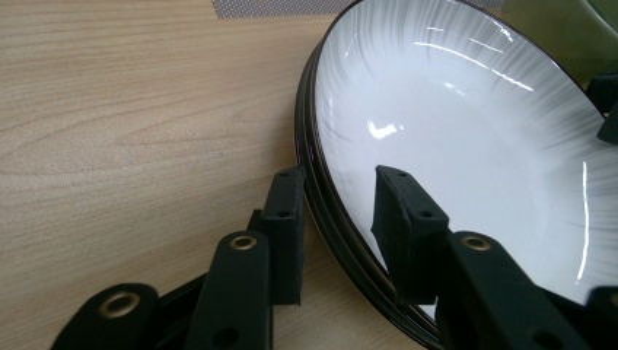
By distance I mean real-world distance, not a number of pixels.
direct distance pixel column 404, row 223–pixel column 108, row 34:
15.4 centimeters
pixel column 502, row 92 camera depth:
19.4 centimeters
pixel column 32, row 159 camera depth:
11.6 centimeters
